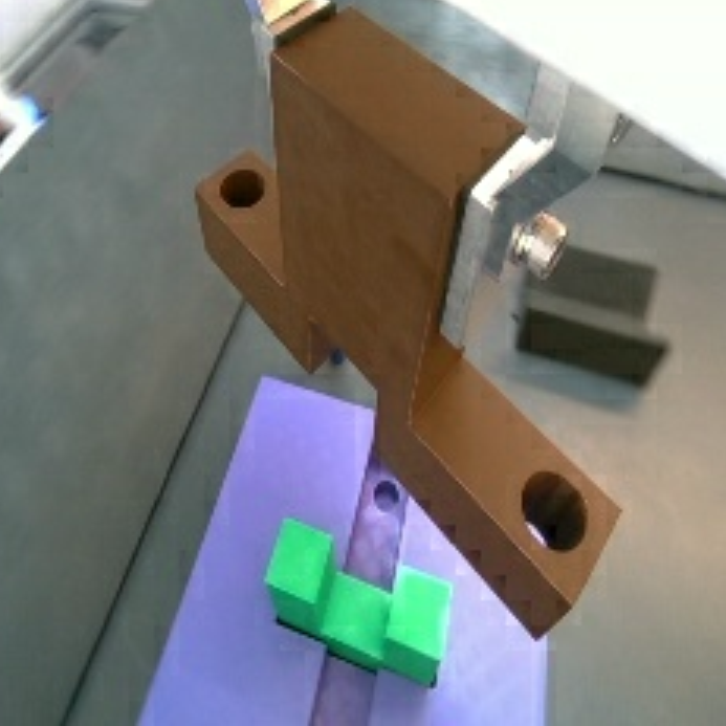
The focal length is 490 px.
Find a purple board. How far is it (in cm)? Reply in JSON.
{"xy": [300, 454], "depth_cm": 37.0}
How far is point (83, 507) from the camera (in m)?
0.365
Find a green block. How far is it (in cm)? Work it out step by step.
Pixel: (419, 623)
Edges: (388, 621), (447, 630)
Apparent size = √((447 − 388)² + (630 − 621)²) = 60 px
Actual size ≈ 3.1 cm
Depth = focal length × actual size / apparent size = 490 × 3.1 / 60 = 25.3 cm
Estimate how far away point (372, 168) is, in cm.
12.7
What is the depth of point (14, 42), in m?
0.790
